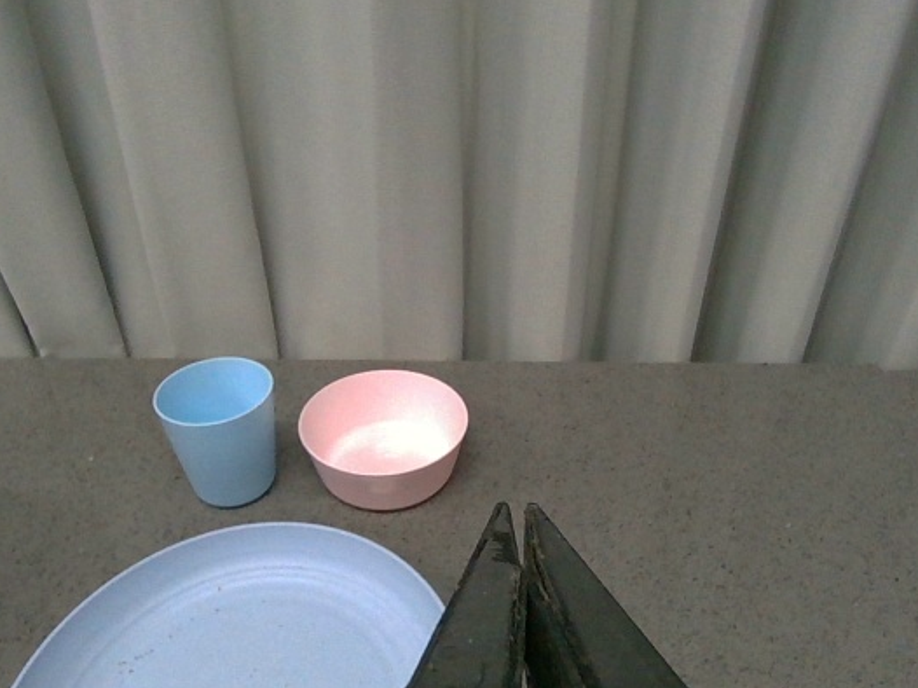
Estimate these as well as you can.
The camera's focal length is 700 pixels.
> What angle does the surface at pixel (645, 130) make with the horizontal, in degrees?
89 degrees.
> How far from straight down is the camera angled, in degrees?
59 degrees.
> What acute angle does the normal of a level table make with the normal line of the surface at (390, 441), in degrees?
16 degrees.
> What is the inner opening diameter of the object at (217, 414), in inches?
2.8 inches.
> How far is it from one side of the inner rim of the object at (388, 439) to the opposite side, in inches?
4.6 inches.
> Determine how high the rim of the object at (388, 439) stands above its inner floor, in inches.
1.8 inches.
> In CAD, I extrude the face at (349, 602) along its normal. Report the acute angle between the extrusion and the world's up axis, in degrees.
15 degrees.
